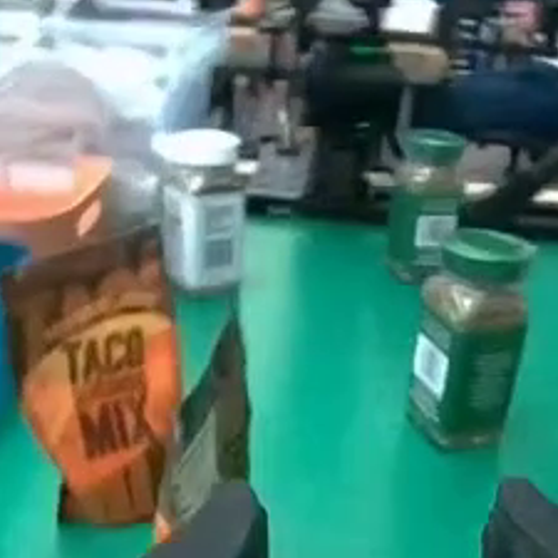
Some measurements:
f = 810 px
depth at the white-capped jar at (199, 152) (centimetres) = 52.7
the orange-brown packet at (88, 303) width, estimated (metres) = 0.064
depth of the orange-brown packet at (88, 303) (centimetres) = 30.6
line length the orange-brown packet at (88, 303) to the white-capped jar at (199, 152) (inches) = 10.0
